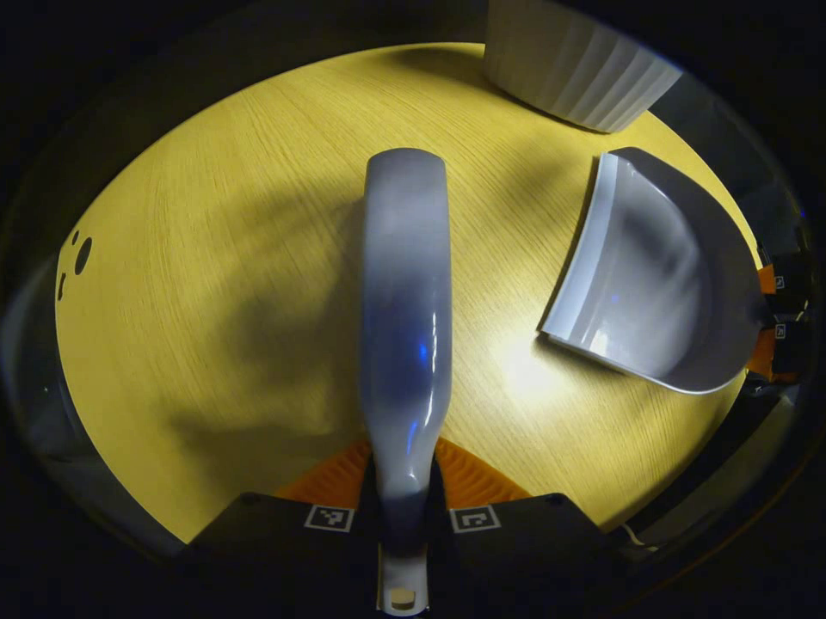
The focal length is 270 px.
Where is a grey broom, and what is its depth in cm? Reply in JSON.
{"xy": [405, 292], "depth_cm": 9.4}
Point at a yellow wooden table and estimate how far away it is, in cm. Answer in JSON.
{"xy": [217, 283], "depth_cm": 12.1}
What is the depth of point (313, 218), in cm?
12.9
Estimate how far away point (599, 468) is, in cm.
11.6
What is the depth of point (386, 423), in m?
0.091
